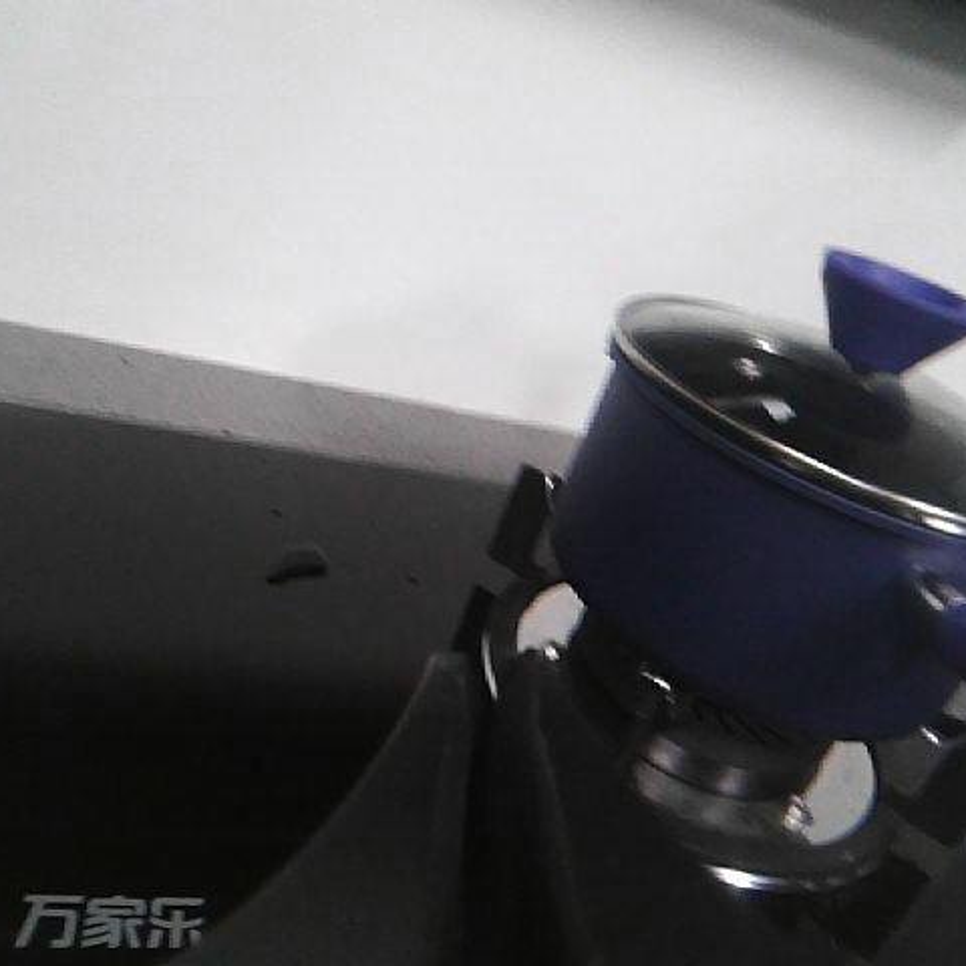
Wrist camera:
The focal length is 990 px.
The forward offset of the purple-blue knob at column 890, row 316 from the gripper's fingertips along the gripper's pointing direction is 20.5 centimetres.
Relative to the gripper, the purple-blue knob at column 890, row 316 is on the right.
